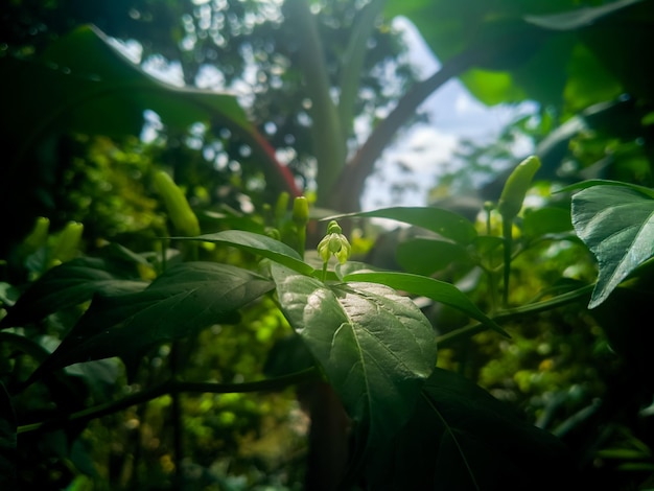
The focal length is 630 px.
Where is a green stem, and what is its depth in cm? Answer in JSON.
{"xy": [170, 391], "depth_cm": 22.0}
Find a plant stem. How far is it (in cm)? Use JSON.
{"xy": [515, 313], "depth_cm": 23.1}
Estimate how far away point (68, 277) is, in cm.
23.6
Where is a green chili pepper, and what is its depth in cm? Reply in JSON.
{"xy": [514, 208], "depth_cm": 24.9}
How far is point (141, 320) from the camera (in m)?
0.176
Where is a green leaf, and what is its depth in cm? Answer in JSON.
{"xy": [160, 312], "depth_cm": 17.9}
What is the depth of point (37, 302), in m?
0.222
